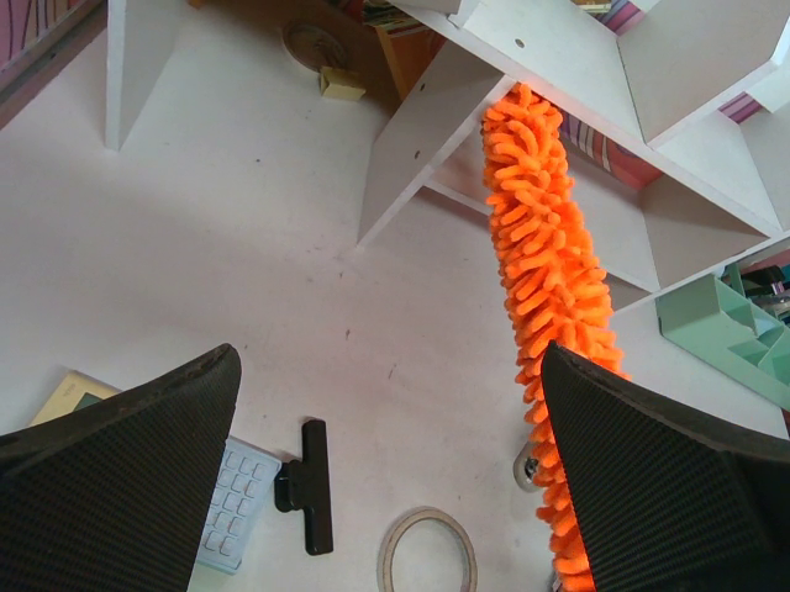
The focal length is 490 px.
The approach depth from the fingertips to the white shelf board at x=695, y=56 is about 28.6 cm.
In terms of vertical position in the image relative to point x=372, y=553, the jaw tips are further up.
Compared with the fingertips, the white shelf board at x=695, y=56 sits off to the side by 22.8 cm right.
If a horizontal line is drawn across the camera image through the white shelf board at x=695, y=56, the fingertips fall below it.
